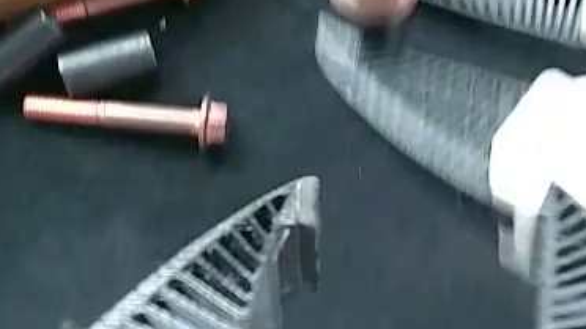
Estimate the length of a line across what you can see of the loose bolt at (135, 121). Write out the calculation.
Actual size ≈ 8.4 cm
Edge pixels: (25, 119), (225, 123)
Size in pixels = √((225 - 25)² + (123 - 119)²) = 200 px
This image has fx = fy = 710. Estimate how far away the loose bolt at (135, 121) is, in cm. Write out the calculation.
Distance from the camera = focal length × actual size / size in pixels = 710 × 8.4 / 200 = 29.8 cm
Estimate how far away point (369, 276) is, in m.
0.291
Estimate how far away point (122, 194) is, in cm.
29.2
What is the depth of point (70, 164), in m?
0.295
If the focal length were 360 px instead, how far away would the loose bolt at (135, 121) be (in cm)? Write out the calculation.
Distance from the camera = focal length × actual size / size in pixels = 360 × 8.4 / 200 = 15.1 cm
